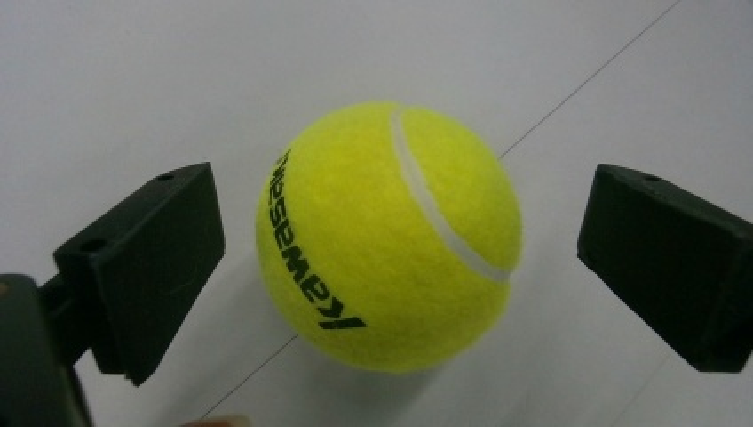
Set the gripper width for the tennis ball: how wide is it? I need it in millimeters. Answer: 53 mm.
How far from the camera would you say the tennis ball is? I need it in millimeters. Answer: 70 mm.
